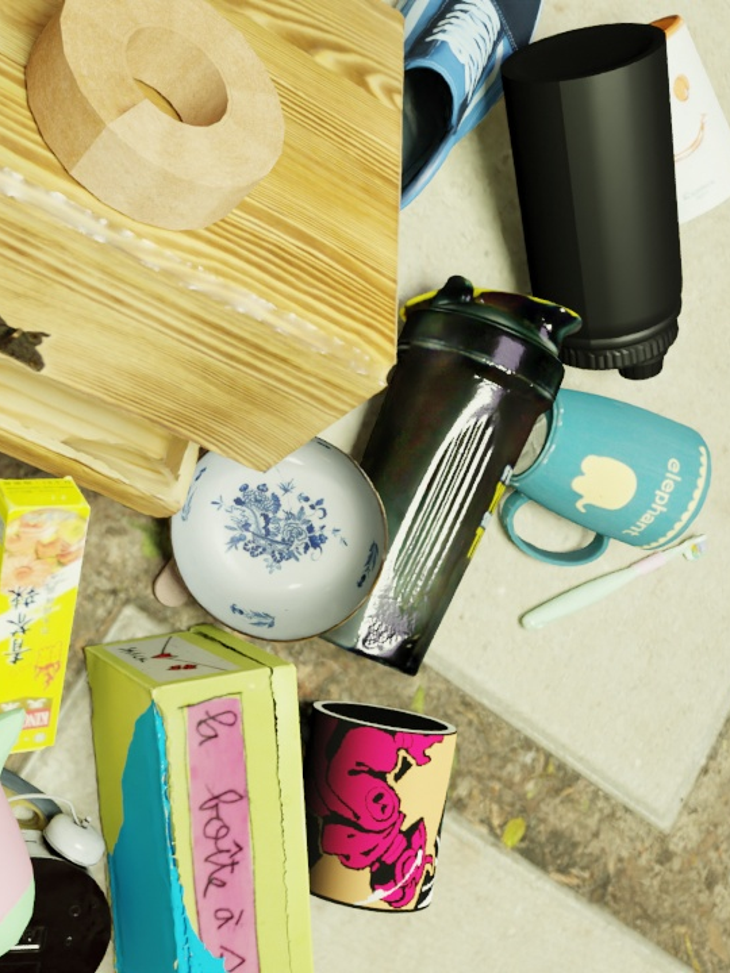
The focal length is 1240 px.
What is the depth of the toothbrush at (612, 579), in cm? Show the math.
Edges: (519, 624), (705, 541)
Physical span across the line of sight: about 13.2 cm
Span in pixels = sqrt((705 - 519)^2 + (624 - 541)^2) = 204 px
Depth = focal length * physical span / span in pixels = 1240 * 13.2 / 204 = 80.2 cm
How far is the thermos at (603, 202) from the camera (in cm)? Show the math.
Edges: (601, 24), (626, 378)
Physical span across the line of sight: about 20.5 cm
Span in pixels = sqrt((626 - 601)^2 + (378 - 24)^2) = 355 px
Depth = focal length * physical span / span in pixels = 1240 * 20.5 / 355 = 71.6 cm
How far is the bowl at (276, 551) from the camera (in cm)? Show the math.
Edges: (170, 538), (387, 538)
Physical span across the line of sight: about 11.6 cm
Span in pixels = 387 - 170 = 217 px
Depth = focal length * physical span / span in pixels = 1240 * 11.6 / 217 = 66.3 cm
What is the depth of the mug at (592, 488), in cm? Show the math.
Edges: (507, 481), (710, 481)
Physical span across the line of sight: about 12.4 cm
Span in pixels = 710 - 507 = 203 px
Depth = focal length * physical span / span in pixels = 1240 * 12.4 / 203 = 75.7 cm
